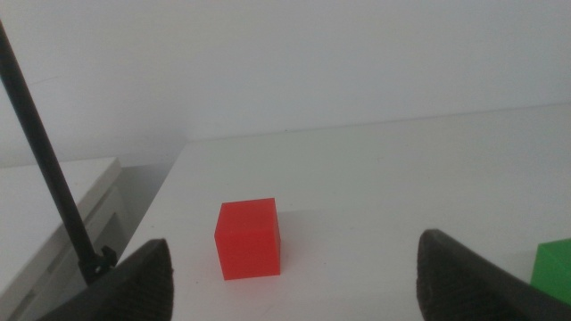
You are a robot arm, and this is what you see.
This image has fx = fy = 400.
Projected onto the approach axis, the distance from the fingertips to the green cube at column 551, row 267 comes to 13.0 cm.
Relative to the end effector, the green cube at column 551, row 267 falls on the right.
